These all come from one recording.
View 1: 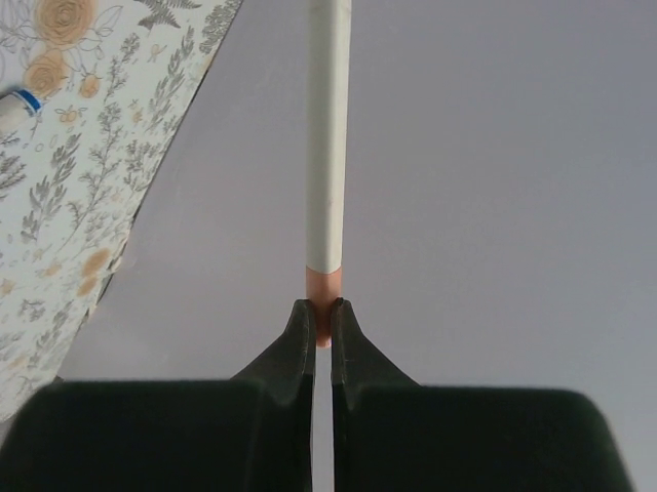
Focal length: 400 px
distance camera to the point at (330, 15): 10.5 cm
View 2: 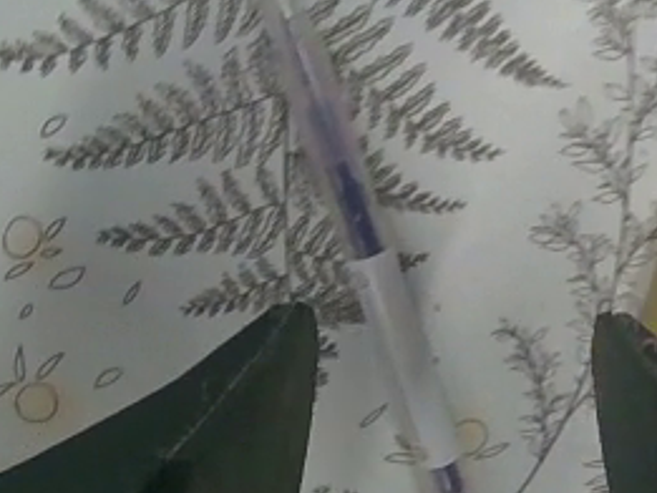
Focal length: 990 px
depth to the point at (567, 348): 20.5 cm
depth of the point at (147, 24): 17.9 cm
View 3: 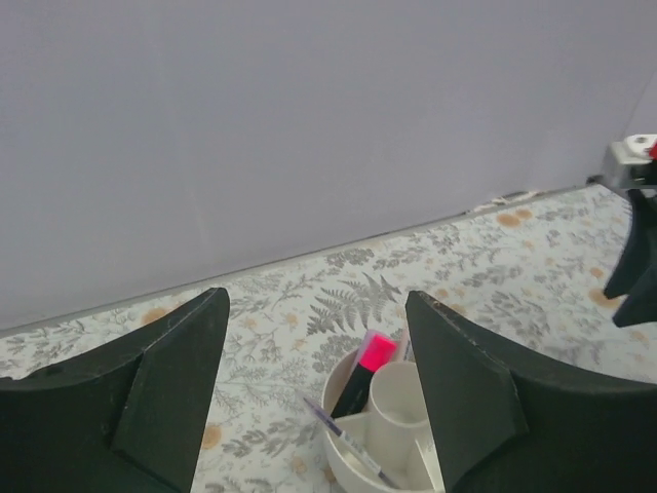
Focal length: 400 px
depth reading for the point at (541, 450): 6.1 cm
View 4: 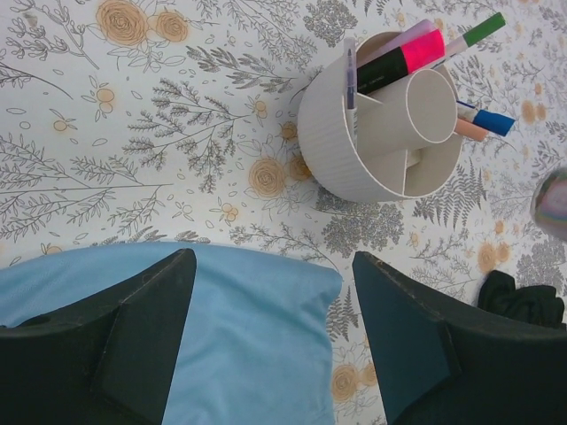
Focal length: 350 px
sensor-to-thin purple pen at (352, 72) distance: 25.4 cm
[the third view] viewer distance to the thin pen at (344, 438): 34.6 cm
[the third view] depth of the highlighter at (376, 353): 38.3 cm
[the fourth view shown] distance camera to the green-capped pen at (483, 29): 29.3 cm
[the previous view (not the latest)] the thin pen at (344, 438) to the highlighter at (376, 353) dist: 8.1 cm
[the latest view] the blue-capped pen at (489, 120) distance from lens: 31.5 cm
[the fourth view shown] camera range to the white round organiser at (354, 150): 27.4 cm
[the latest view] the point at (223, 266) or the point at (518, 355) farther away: the point at (223, 266)
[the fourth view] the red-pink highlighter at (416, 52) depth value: 28.4 cm
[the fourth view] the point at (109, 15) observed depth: 28.4 cm
